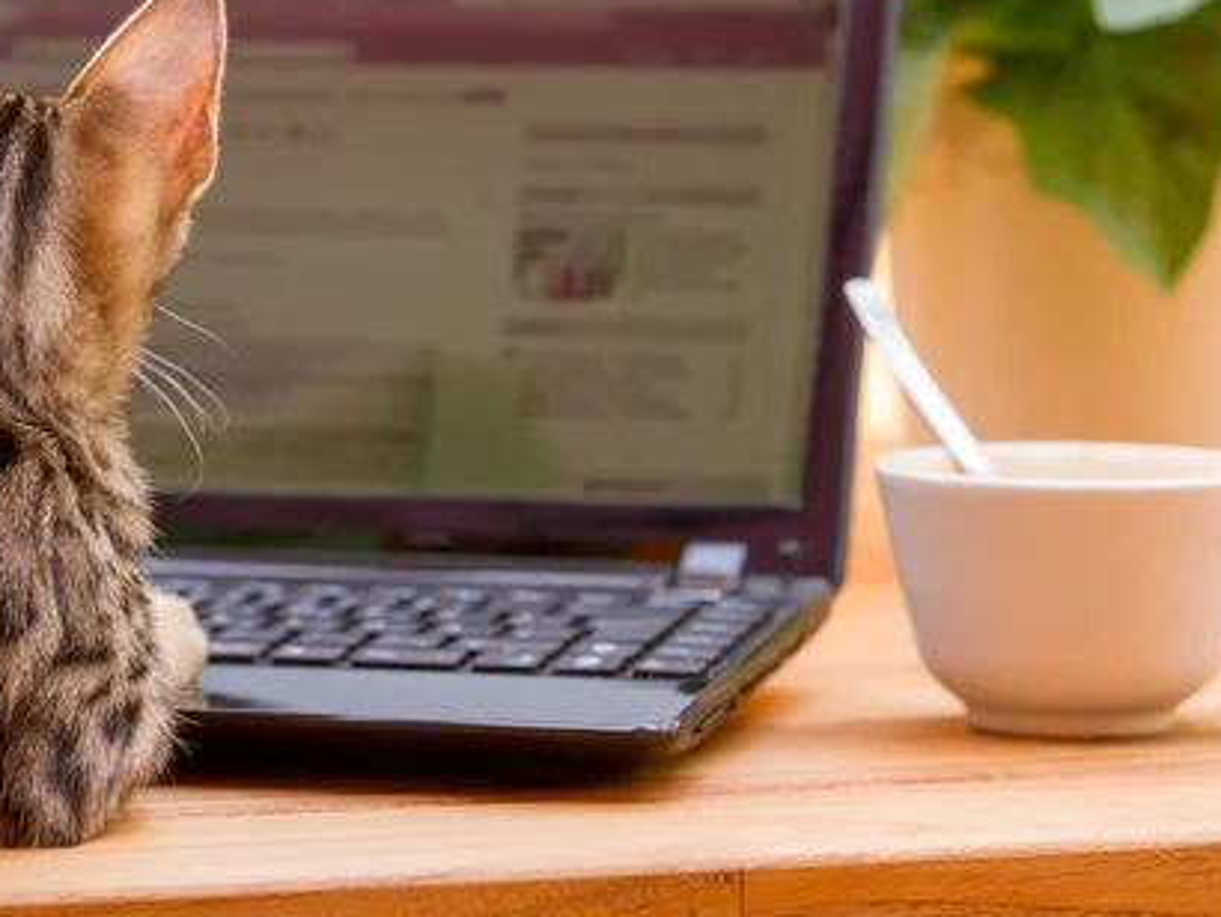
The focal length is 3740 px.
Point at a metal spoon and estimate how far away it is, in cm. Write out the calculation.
Location: (915, 376)
Edge pixels: (850, 281), (984, 474)
Apparent size = √((984 - 850)² + (474 - 281)²) = 235 px
Real size ≈ 5.5 cm
Depth = focal length × real size / apparent size = 3740 × 5.5 / 235 = 87.5 cm
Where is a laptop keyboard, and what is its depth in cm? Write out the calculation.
Location: (469, 626)
Edge pixels: (159, 579), (772, 620)
Apparent size = √((772 - 159)² + (620 - 579)²) = 614 px
Real size ≈ 14.3 cm
Depth = focal length × real size / apparent size = 3740 × 14.3 / 614 = 87.1 cm
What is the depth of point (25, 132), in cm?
82.5
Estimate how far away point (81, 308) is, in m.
0.82
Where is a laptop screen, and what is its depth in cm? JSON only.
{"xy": [457, 203], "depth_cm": 102.1}
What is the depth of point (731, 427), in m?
0.99
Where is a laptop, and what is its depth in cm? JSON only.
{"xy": [454, 269], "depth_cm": 101.8}
